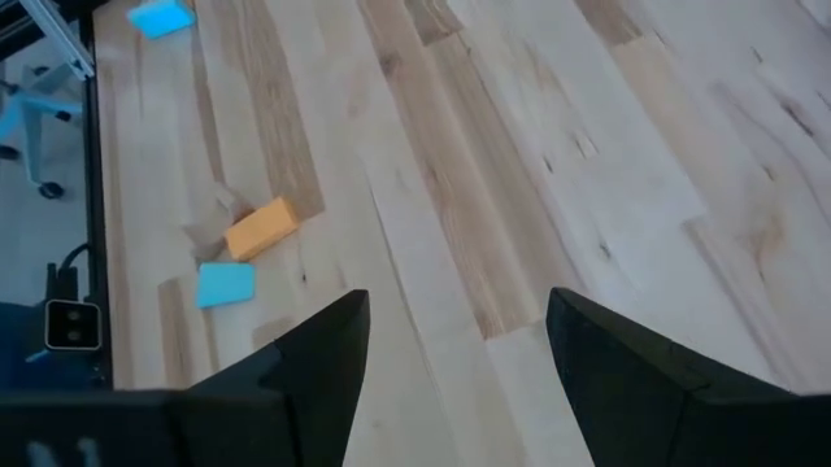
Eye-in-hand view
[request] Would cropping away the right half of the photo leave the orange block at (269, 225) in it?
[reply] yes
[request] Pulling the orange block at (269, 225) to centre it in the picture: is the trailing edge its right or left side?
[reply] left
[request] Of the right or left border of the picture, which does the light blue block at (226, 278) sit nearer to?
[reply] left
